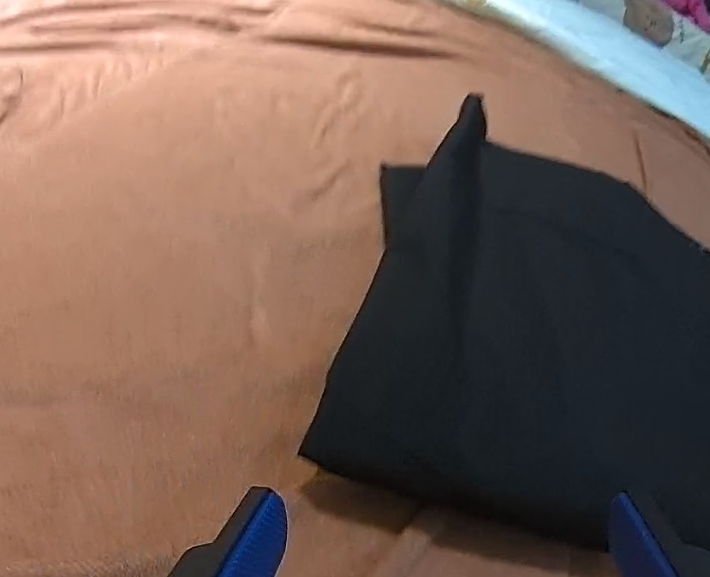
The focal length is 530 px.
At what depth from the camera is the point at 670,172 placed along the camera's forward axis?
650 millimetres

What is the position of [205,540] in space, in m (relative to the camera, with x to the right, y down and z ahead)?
(-0.055, 0.086, 0.165)

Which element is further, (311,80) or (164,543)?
(311,80)

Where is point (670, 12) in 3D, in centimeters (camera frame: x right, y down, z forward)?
(96.8, -95.4, 133.2)

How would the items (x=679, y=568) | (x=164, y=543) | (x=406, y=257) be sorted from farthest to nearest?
1. (x=406, y=257)
2. (x=164, y=543)
3. (x=679, y=568)

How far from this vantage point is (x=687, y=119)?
861 millimetres

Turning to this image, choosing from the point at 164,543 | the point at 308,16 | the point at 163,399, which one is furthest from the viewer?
the point at 308,16

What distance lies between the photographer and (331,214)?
1.071ft

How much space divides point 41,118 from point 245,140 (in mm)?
157

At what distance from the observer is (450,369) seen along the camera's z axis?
239mm

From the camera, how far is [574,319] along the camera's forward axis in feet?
0.98

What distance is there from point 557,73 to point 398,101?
443 millimetres

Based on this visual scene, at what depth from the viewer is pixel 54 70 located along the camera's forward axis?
1.216 feet

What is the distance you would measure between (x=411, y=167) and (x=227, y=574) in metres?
0.34

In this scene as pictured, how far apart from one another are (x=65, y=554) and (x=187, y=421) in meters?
0.07

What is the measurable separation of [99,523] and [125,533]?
0.034 feet

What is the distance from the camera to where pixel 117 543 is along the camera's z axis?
15.5 centimetres

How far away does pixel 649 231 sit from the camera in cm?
43.0

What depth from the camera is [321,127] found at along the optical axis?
1.329 ft

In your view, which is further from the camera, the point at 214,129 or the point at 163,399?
the point at 214,129

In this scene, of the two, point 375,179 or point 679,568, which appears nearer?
point 679,568

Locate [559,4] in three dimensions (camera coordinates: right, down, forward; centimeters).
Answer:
(45.3, -70.0, 106.7)

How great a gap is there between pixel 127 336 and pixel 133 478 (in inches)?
2.68
